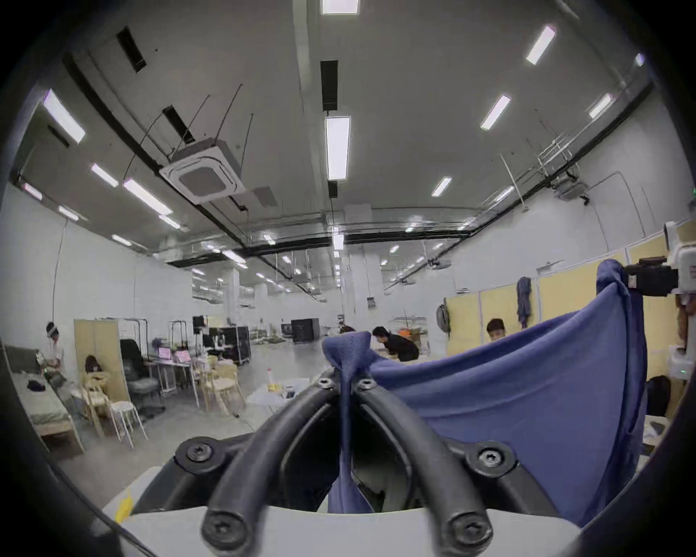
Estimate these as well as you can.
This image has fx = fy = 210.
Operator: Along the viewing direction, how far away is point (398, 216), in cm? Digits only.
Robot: 743.6
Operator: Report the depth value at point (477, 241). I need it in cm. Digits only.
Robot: 692.5
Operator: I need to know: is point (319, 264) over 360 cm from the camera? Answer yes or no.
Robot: yes
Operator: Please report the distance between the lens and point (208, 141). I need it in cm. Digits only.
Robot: 183.0
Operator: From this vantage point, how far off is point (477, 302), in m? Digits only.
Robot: 2.401
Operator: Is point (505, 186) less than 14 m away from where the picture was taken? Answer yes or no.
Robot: yes
